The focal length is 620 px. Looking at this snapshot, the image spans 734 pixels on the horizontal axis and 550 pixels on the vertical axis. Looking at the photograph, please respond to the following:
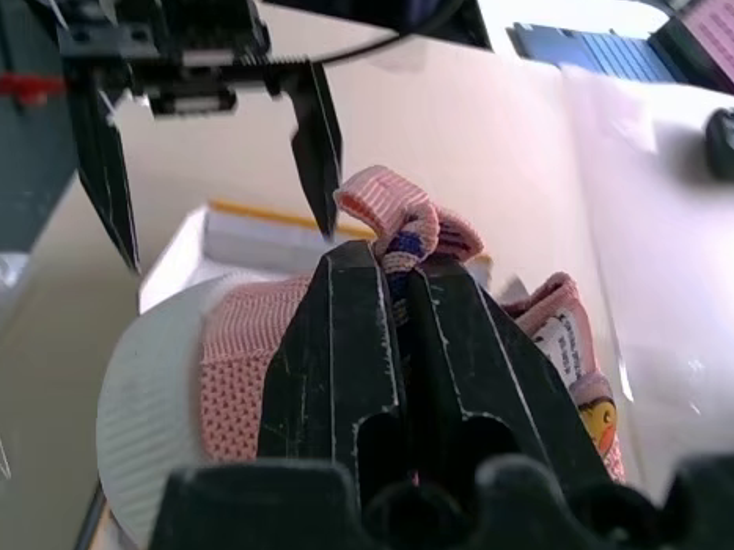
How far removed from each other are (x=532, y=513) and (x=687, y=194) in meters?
0.569

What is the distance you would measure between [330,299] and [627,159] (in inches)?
21.78

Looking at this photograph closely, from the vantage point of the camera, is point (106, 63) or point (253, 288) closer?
point (253, 288)

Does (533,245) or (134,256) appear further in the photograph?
(533,245)

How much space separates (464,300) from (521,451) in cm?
2.0

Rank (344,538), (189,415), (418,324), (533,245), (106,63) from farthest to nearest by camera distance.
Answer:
(533,245)
(106,63)
(189,415)
(418,324)
(344,538)

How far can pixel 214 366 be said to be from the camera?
13.0 cm

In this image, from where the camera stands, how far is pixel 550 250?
461 mm

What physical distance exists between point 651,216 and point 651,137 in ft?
0.386

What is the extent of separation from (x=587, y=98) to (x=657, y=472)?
0.391m

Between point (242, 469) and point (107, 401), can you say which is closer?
point (242, 469)

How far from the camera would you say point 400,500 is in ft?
0.205

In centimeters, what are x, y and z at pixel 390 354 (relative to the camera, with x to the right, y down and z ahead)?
(0.2, 0.9, 6.8)

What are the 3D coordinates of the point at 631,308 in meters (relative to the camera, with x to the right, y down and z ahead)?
(0.184, 0.023, 0.442)

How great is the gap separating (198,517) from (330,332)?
0.080ft

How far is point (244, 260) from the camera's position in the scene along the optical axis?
352 mm

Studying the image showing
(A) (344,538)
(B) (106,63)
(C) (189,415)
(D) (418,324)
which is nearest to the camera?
(A) (344,538)

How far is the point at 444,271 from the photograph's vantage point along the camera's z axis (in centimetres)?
8.8

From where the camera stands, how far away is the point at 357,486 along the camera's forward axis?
0.216ft

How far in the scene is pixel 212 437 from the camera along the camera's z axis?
0.125 m

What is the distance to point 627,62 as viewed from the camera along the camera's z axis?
3.588 ft

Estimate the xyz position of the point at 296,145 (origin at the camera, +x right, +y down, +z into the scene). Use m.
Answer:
(-0.033, -0.060, 0.282)

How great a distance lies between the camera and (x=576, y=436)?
6.5 cm
